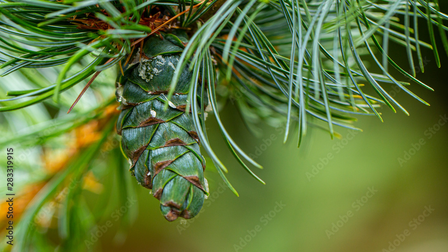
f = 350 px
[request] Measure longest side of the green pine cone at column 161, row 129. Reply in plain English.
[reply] The object referred to as the green pine cone at column 161, row 129 is roughly 0.065 meters long.
